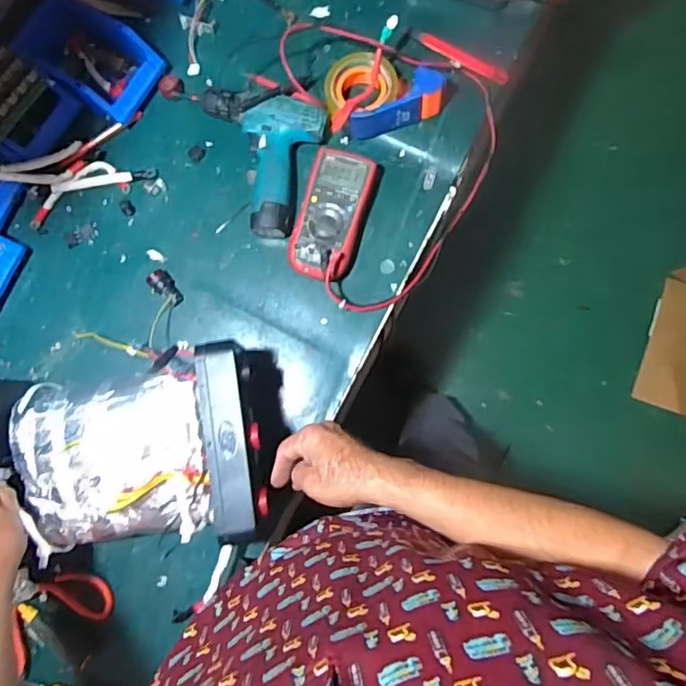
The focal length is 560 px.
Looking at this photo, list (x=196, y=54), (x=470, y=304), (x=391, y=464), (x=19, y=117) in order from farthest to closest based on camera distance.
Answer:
(x=470, y=304) > (x=196, y=54) > (x=19, y=117) > (x=391, y=464)

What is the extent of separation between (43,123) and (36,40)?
4.63 inches

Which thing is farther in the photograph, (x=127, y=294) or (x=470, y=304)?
(x=470, y=304)

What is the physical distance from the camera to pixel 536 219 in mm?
1424

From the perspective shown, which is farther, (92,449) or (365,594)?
(92,449)

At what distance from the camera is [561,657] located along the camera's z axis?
0.830ft

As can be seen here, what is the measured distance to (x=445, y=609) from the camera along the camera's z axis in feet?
0.96

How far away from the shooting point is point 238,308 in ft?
2.56

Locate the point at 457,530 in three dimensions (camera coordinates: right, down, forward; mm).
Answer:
(94, 154, 478)

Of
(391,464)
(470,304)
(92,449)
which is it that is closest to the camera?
(391,464)

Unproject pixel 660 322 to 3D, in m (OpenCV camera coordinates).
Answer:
(0.804, -0.054, 1.480)

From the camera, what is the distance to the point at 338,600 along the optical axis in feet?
1.16

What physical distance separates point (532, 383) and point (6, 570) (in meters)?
1.25

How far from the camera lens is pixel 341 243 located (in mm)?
742

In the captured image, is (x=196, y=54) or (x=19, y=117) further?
(x=196, y=54)

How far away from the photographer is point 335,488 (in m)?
0.54

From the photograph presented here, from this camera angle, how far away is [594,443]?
146.8 cm

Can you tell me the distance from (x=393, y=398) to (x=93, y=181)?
85.3cm

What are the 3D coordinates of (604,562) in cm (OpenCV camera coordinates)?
(18.4, 15.4, 41.5)

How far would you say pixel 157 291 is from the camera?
760mm

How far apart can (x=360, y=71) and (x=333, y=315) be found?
35.3 cm

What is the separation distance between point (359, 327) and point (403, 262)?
0.361ft

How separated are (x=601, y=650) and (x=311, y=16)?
2.811 ft
